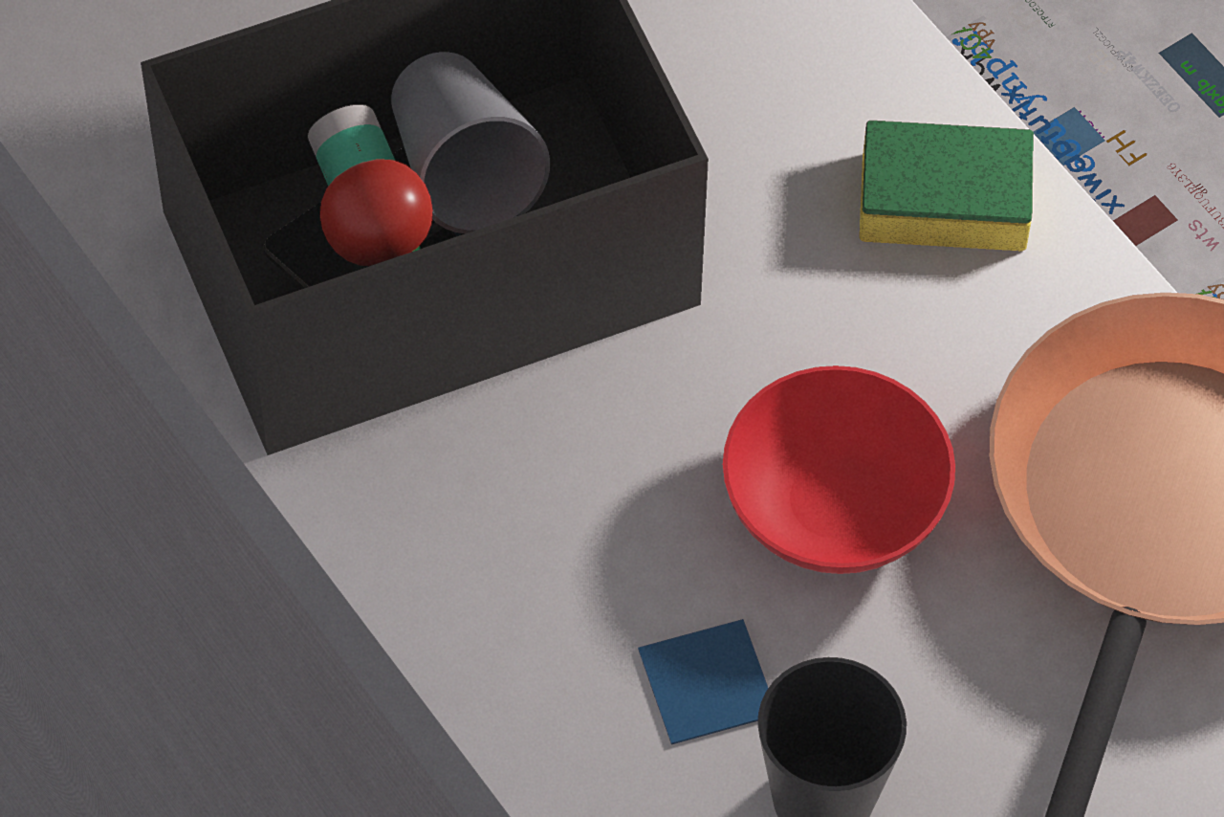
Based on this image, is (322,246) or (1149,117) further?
(1149,117)

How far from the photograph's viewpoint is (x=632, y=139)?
8.888 ft

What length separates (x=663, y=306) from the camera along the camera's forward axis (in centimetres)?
268.6

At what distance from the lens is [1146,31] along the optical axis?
390.5cm

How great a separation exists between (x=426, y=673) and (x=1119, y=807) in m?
0.432

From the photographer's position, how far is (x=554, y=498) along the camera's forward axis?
2629 mm

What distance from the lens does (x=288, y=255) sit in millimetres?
2646

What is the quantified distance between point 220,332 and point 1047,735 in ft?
1.923

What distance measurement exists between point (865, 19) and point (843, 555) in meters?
0.419

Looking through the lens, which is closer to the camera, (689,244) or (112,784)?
(689,244)

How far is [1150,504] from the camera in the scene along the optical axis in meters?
2.626

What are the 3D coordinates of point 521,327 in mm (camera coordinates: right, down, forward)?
(-57, -51, 2637)

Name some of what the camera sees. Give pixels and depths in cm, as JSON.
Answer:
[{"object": "cup", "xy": [468, 143], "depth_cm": 267.9}, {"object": "sponge", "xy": [947, 185], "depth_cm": 270.5}]

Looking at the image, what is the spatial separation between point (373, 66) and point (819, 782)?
0.553 m

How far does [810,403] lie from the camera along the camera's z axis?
263.8 cm

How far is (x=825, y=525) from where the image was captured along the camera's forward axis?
2.616 m

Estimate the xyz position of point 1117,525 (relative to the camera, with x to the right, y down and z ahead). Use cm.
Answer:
(31.9, 7.4, 261.8)
